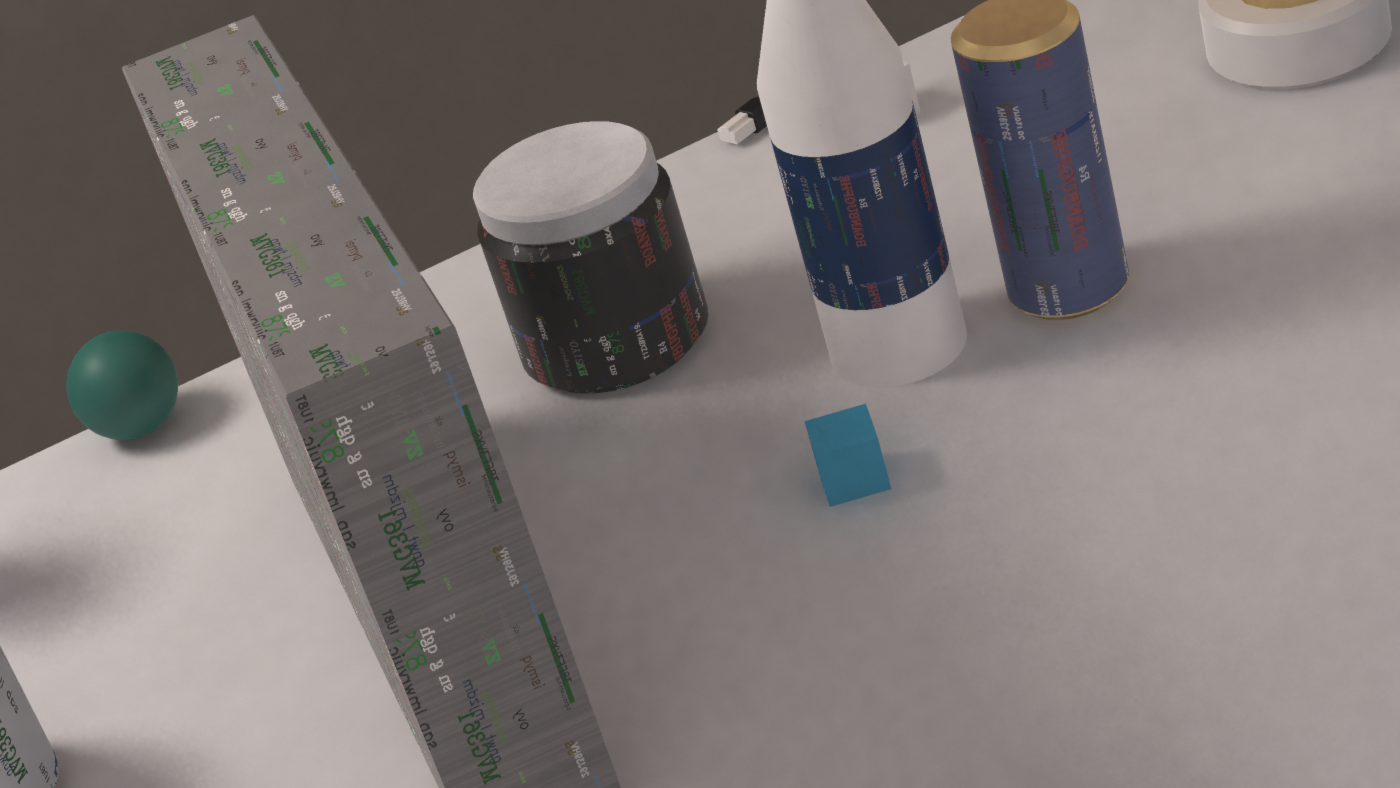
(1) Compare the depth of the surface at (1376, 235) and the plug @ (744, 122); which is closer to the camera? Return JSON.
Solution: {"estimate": "surface at (1376, 235)"}
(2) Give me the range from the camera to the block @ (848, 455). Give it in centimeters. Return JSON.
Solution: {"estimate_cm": 109.1}
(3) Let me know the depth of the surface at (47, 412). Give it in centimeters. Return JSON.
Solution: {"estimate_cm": 167.4}
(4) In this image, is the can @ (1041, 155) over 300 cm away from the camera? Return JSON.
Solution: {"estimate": false}
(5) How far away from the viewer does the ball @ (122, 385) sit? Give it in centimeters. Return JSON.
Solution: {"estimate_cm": 124.9}
